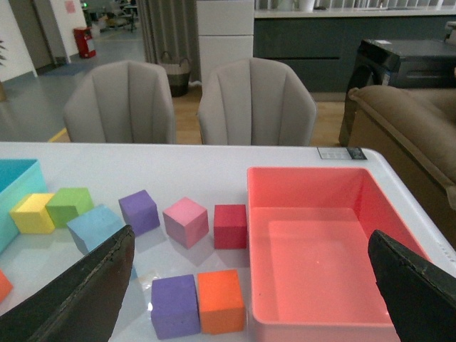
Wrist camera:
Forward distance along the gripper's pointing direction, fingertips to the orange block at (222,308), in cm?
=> Roughly 16.3 cm.
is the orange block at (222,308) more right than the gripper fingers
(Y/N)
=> N.
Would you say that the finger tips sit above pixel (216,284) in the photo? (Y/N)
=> Y.
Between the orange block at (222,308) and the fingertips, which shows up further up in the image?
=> The fingertips.
